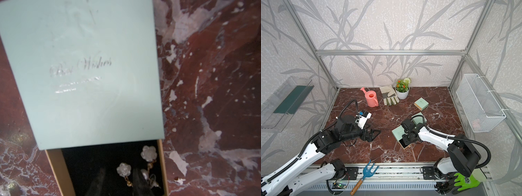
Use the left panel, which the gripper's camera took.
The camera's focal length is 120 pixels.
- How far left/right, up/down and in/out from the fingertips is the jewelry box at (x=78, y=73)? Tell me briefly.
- 1.0 in left, 2.8 in up and 0.4 in forward to get there.
